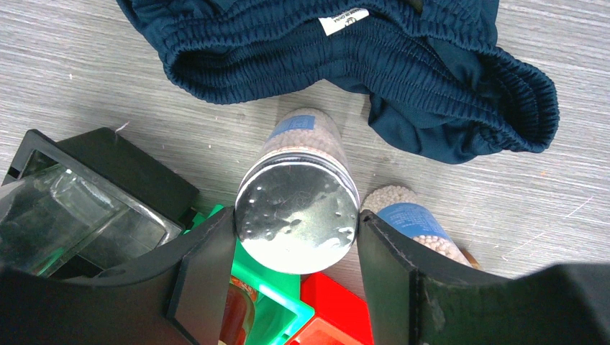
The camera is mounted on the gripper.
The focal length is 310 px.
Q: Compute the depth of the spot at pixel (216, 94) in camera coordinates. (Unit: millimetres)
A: 236 mm
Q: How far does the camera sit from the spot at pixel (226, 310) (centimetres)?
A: 21.2 cm
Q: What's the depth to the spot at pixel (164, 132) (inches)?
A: 11.0 in
